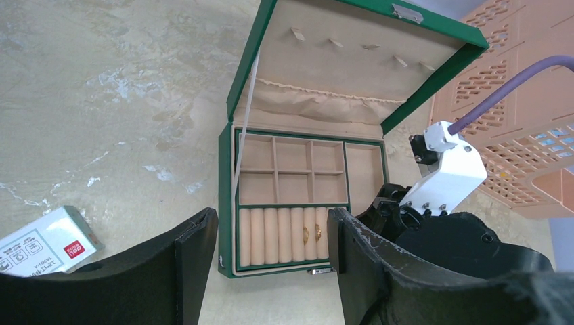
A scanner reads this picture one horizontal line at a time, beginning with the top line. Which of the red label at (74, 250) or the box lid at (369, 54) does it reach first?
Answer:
The box lid.
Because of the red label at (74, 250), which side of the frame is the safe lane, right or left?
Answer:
Right.
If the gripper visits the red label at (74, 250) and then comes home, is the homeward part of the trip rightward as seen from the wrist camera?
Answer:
Yes.
